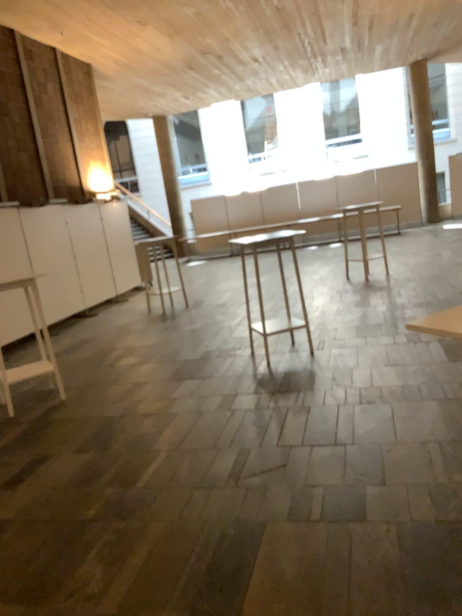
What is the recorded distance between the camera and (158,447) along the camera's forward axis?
352cm

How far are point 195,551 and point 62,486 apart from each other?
120cm

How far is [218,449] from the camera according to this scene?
336 centimetres

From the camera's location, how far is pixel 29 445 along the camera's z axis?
153 inches

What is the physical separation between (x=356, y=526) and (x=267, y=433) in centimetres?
120

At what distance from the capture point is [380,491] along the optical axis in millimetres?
2633

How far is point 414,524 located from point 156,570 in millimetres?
1173

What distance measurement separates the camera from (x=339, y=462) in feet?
9.78

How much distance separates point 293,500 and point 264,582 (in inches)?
22.9

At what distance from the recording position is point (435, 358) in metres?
4.39

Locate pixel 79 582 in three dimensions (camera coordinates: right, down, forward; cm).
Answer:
(-67, 125, 230)

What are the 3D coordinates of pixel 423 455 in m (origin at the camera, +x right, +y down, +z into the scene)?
(1.09, 0.87, 2.92)

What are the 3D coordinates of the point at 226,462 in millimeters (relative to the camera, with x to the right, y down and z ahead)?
(-23, 989, 3184)

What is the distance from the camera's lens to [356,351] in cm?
482

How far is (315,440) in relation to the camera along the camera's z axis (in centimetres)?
330

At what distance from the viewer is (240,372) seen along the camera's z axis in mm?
4785
